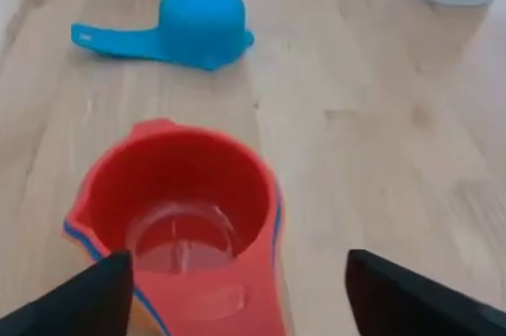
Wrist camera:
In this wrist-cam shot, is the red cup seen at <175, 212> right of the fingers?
No.
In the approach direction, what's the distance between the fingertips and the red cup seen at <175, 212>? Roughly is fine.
9 centimetres or so.
